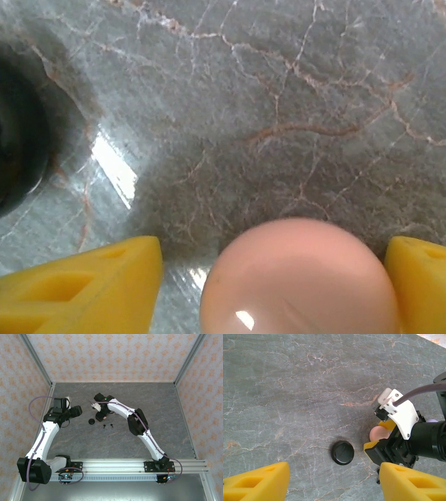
What's the left-right separation from the fingertips to the pink charging case at (299, 278)? Reply in plain English.
It comes to 0.6 centimeters right.

Depth to the pink charging case at (299, 278), please. Reply in plain English.
Depth: 7.7 centimeters.

